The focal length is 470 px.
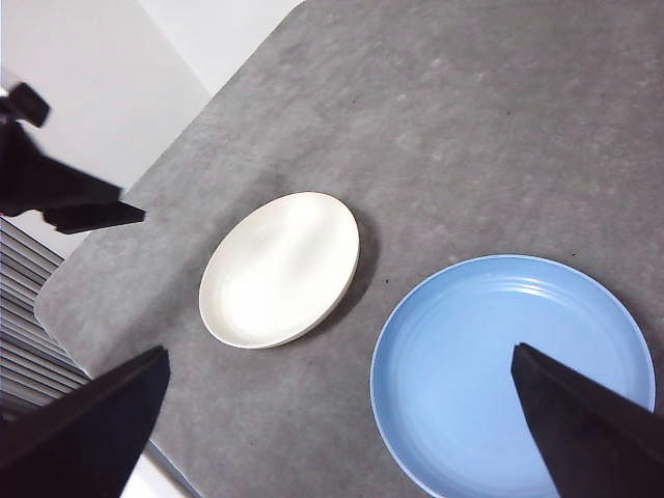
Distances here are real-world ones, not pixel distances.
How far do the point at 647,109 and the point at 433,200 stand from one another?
0.704 ft

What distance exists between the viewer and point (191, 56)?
140.5cm

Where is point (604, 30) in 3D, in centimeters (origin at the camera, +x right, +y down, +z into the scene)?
(29.6, -24.4, 52.6)

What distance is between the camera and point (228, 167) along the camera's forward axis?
0.707 meters

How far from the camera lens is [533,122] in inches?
19.46

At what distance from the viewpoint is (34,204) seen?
0.341 m

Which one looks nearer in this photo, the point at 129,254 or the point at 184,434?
the point at 184,434

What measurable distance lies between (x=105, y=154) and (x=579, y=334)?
131.6 centimetres

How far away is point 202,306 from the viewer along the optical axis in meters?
0.514

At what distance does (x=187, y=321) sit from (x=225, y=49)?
954 millimetres

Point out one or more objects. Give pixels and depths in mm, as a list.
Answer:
- white plate [281,268]: 528 mm
- blue plate [467,363]: 376 mm

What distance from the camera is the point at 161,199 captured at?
73.5 centimetres

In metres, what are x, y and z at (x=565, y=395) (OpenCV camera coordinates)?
(0.046, 0.030, 0.096)

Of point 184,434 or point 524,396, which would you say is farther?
point 184,434

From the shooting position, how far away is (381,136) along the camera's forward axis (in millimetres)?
593

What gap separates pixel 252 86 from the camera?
819 mm

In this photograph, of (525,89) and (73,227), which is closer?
(73,227)

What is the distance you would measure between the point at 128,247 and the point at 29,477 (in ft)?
2.223
